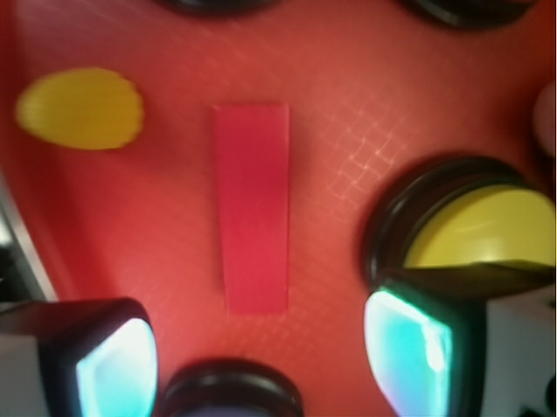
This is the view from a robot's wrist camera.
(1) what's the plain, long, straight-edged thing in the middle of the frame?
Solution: a red rectangular block
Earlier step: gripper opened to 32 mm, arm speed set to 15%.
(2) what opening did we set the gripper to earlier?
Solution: The gripper was opened to 32 mm.
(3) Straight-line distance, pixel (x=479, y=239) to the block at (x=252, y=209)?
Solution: ~0.085 m
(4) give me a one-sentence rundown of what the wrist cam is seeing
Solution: A close-up of a red surface with a red rectangular block, a yellow ridged piece and some round black-rimmed parts, with the gripper's two fingertips at the bottom corners.
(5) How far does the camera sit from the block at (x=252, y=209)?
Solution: ~0.112 m
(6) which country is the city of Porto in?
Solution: Portugal
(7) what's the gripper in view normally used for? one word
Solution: Grasping
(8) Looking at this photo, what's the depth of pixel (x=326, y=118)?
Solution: ~0.118 m
